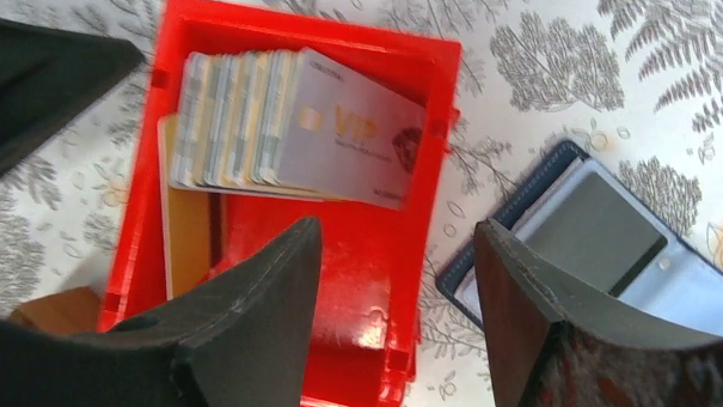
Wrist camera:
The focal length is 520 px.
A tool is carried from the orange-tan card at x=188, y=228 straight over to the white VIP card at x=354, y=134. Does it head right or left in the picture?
right
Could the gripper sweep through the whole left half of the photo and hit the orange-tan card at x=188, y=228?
yes
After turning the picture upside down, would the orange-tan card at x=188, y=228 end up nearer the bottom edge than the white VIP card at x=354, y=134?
no
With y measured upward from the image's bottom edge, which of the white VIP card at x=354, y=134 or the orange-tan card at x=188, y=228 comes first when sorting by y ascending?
the orange-tan card
